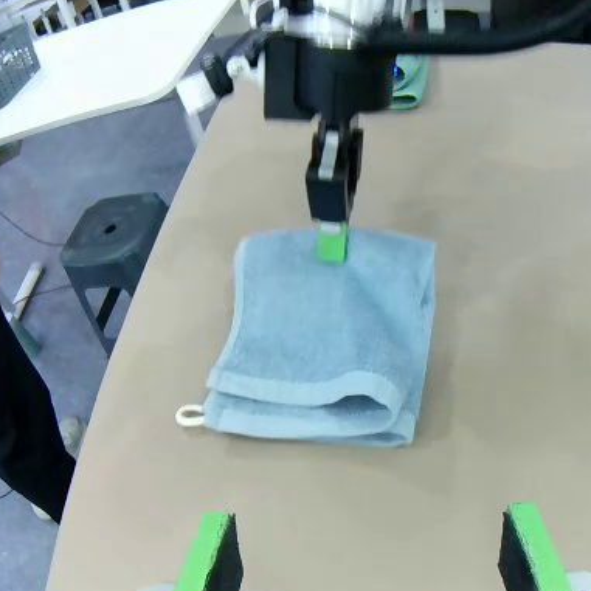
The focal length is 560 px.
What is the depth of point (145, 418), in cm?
45.1
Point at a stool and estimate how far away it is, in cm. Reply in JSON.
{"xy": [104, 253], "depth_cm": 128.2}
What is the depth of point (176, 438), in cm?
43.6
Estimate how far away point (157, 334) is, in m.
0.50
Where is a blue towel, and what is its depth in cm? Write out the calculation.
Position in the image: (321, 362)
Endpoints: (233, 322), (429, 348)
Apparent size = √((429 - 233)² + (348 - 322)²) = 198 px
Actual size ≈ 15.7 cm
Depth = focal length · actual size / apparent size = 560 · 15.7 / 198 = 44.4 cm
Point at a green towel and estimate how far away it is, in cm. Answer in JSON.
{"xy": [411, 67], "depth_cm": 66.3}
